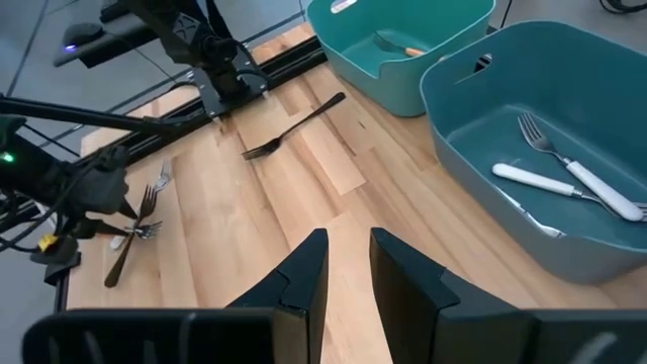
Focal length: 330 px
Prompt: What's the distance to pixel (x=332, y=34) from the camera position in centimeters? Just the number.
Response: 60.6

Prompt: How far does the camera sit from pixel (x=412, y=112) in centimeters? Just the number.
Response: 49.1

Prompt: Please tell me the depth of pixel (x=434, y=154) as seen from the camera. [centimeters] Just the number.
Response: 45.6

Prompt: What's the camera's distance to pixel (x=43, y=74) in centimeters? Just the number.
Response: 312.1

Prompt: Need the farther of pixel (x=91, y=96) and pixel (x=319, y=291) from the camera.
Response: pixel (x=91, y=96)

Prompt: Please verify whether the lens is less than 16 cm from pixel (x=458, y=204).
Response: No

